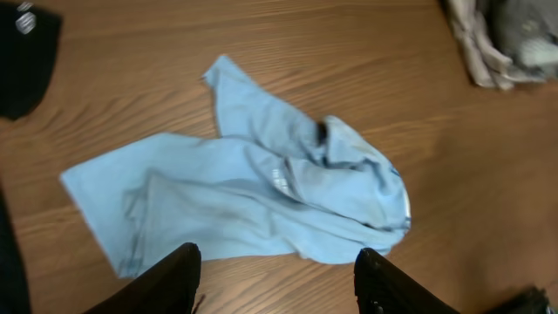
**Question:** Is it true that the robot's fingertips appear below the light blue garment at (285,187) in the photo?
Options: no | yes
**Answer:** yes

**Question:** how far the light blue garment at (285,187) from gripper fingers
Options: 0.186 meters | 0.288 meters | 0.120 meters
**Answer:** 0.288 meters

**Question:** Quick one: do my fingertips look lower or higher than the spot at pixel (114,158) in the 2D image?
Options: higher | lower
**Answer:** lower

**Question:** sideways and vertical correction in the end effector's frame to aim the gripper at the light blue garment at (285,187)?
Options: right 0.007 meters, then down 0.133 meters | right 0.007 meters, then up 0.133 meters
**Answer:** right 0.007 meters, then down 0.133 meters

